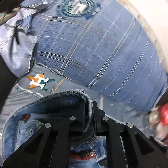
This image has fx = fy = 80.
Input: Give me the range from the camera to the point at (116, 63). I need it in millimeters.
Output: 321 millimetres
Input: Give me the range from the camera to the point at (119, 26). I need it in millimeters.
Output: 240 millimetres
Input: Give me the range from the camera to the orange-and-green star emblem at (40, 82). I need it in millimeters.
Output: 262 millimetres
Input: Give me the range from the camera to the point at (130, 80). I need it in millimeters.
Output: 379 millimetres
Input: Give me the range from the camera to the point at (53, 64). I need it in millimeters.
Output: 299 millimetres
